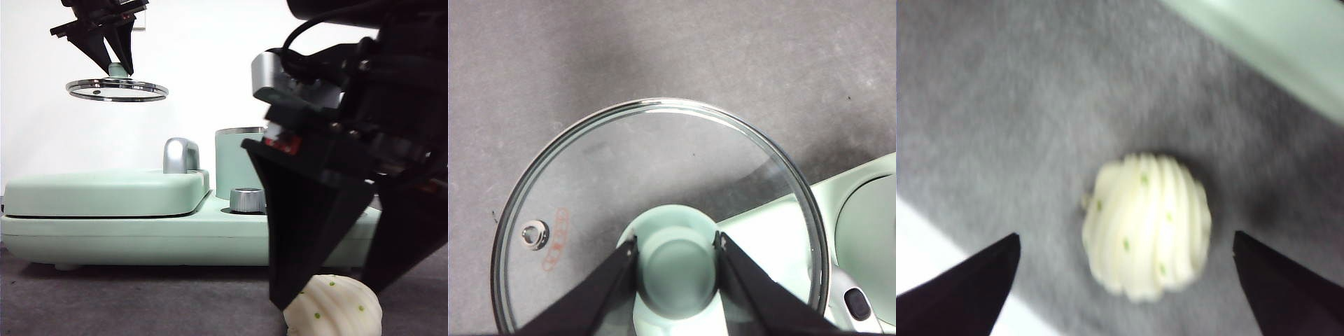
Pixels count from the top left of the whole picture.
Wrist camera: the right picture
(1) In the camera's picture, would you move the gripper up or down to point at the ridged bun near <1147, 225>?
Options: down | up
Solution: up
